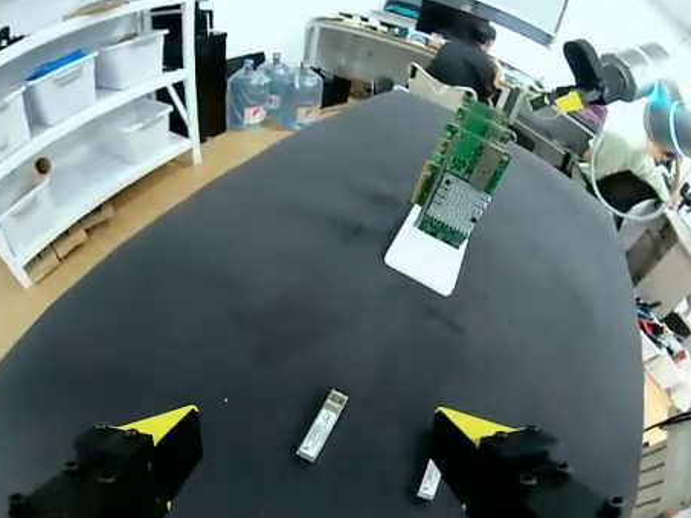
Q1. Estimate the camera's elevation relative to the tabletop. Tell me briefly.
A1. The camera is at 23.5 cm.

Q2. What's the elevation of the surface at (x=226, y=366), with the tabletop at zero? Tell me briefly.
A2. It's 0.0 cm up.

